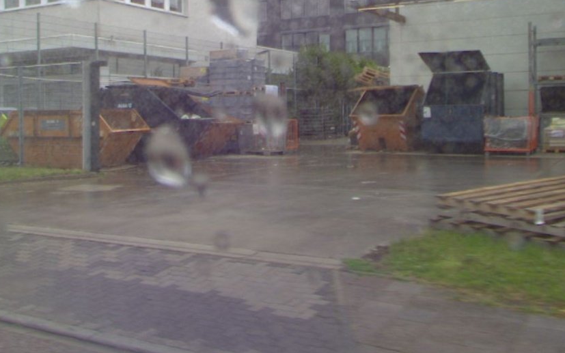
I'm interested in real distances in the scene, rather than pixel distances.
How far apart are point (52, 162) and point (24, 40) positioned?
11.1 metres

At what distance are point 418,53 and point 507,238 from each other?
19.3 metres

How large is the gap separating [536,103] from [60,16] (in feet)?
60.3

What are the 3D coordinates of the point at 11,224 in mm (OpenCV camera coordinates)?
(-3743, 637, 9076)

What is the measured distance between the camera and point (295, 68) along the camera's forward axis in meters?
33.4

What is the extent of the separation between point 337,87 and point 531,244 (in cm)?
3127

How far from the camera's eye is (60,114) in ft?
53.6

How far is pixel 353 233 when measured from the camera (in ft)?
26.4

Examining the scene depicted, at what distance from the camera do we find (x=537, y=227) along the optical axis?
7.04m

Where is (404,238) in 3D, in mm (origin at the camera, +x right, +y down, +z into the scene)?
(1248, 607, 7179)

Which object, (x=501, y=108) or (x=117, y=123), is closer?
(x=117, y=123)

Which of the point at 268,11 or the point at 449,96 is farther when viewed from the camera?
the point at 268,11

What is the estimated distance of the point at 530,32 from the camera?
22.3 m

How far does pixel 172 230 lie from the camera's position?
8540 millimetres

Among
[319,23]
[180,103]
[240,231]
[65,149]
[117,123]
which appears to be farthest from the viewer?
[319,23]

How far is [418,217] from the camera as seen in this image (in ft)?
29.6

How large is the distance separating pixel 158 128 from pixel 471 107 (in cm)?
919

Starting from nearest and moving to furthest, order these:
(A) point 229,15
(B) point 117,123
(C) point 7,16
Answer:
(B) point 117,123, (C) point 7,16, (A) point 229,15

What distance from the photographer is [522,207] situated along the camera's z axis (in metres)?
7.16

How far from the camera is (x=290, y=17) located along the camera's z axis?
66.1 meters

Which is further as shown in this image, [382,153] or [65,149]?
[382,153]

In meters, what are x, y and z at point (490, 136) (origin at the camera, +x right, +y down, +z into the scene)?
(6.01, -1.14, 20.07)

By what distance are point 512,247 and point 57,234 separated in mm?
5222
